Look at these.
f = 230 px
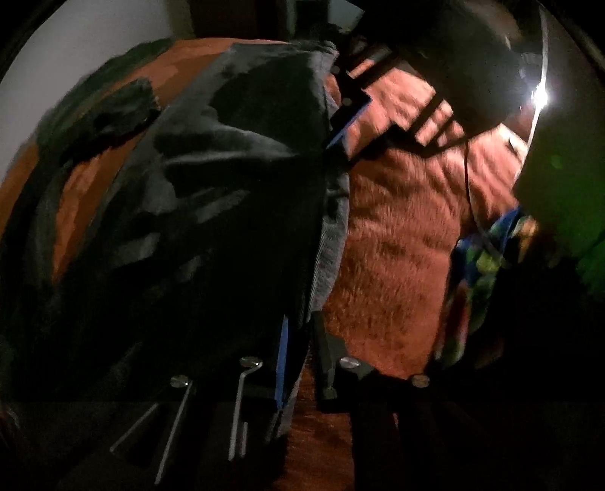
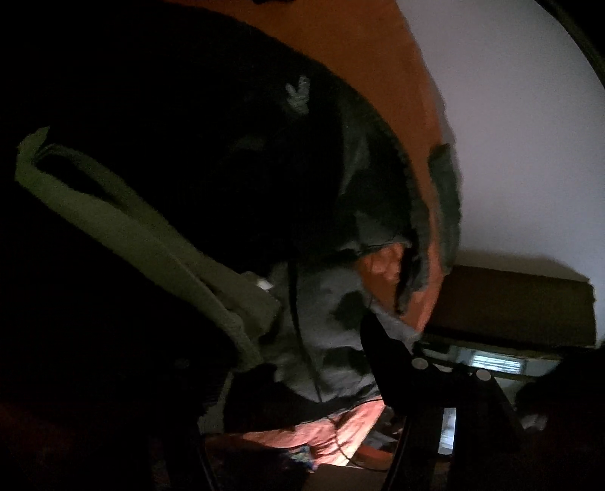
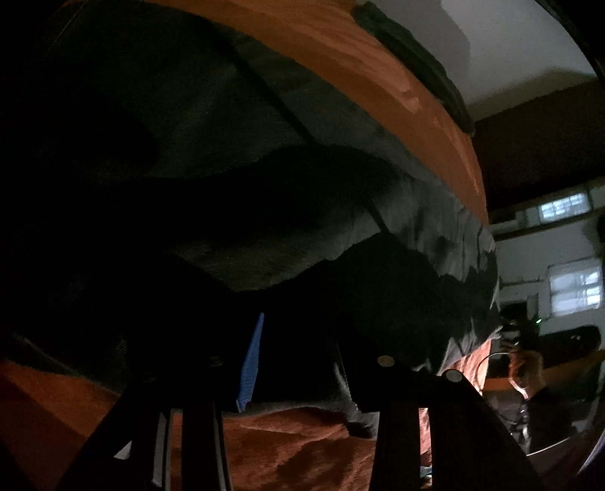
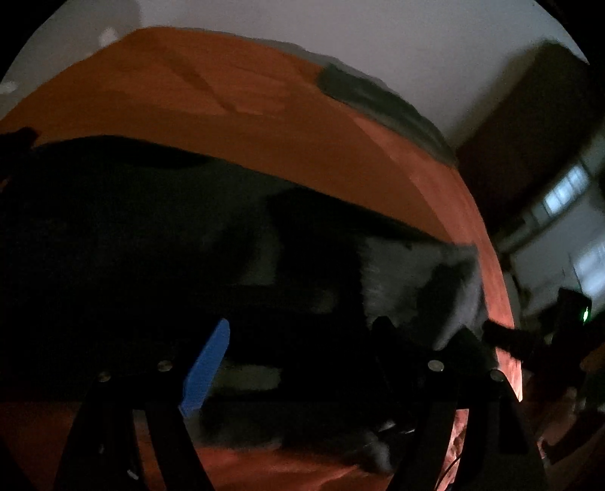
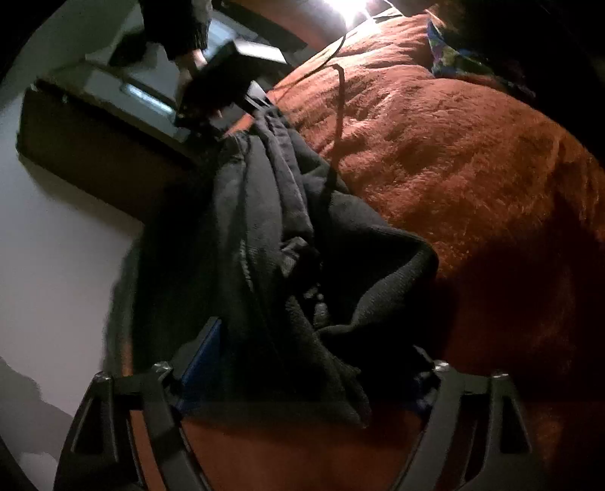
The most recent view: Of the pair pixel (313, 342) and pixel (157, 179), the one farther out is pixel (157, 179).
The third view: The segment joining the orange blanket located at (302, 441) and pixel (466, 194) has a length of 54.3 cm.
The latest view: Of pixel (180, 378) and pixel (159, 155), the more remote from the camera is pixel (159, 155).
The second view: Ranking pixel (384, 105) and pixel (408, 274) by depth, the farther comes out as pixel (408, 274).
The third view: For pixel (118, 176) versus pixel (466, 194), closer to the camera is pixel (118, 176).
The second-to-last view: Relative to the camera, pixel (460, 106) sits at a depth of 88.8 cm.
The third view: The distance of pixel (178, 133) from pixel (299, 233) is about 8.4 cm.
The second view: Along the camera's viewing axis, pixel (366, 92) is 35.6 cm out.
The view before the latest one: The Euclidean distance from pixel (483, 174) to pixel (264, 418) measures 149.5 cm.
